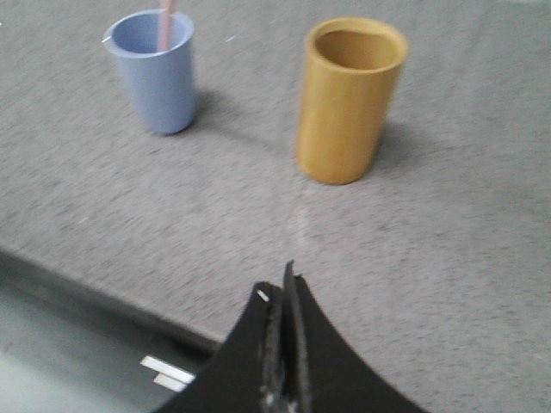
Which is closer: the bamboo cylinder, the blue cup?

bamboo cylinder

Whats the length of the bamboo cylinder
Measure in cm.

15.2

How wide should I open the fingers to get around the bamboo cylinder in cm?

7.6

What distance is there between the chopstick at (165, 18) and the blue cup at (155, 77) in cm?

6.0

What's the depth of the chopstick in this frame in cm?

35.3

